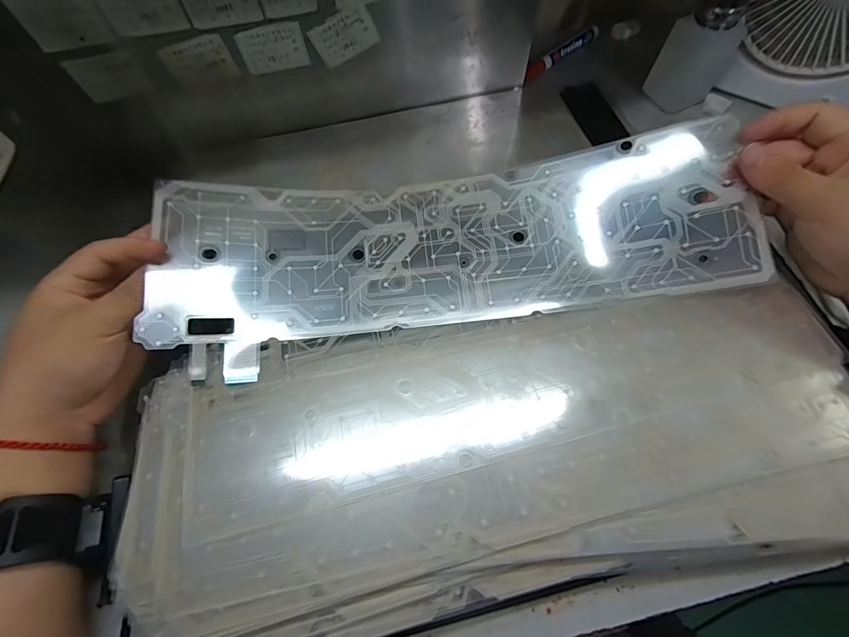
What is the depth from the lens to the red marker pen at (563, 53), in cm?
47.4
